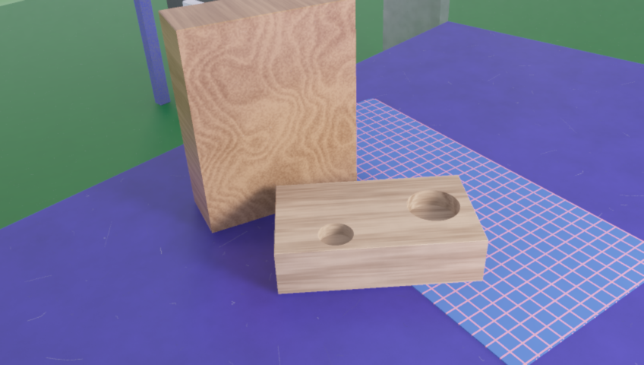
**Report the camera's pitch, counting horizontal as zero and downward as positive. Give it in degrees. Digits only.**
33

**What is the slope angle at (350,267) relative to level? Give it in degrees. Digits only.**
90

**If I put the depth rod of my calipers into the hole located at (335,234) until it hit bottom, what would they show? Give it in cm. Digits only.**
1.3

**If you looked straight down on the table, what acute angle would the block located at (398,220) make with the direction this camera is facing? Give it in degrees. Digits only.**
89

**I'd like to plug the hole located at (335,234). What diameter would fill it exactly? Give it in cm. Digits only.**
3.4

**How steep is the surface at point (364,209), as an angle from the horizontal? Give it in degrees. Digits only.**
0

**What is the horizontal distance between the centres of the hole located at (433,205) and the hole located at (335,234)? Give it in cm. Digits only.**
10.5

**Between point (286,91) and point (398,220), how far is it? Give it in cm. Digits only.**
16.9

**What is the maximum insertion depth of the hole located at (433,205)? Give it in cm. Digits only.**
1.9

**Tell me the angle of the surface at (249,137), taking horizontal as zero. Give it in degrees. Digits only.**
90

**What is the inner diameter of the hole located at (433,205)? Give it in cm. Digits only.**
5.2

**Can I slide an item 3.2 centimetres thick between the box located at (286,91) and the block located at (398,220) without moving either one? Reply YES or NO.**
NO

